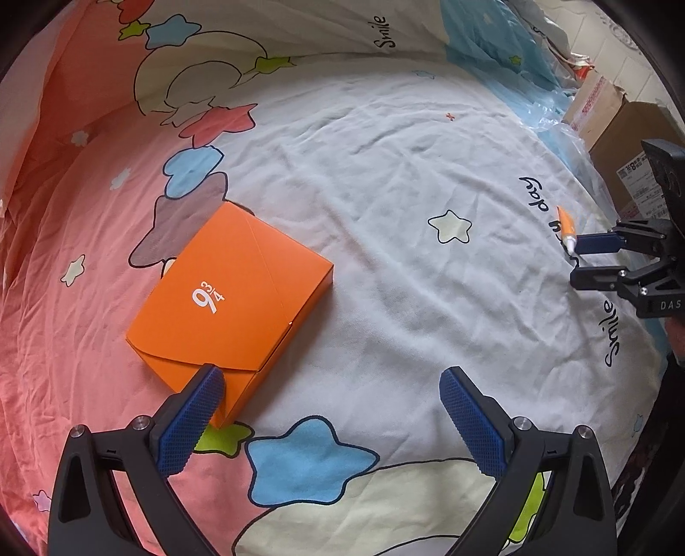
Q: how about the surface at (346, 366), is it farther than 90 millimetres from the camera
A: yes
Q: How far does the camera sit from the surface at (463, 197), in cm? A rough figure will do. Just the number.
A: 18
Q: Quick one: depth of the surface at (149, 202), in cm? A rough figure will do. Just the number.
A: 17
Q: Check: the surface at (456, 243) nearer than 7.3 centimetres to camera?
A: no
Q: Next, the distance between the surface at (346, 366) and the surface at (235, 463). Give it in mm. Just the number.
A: 82
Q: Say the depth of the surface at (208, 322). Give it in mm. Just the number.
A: 117
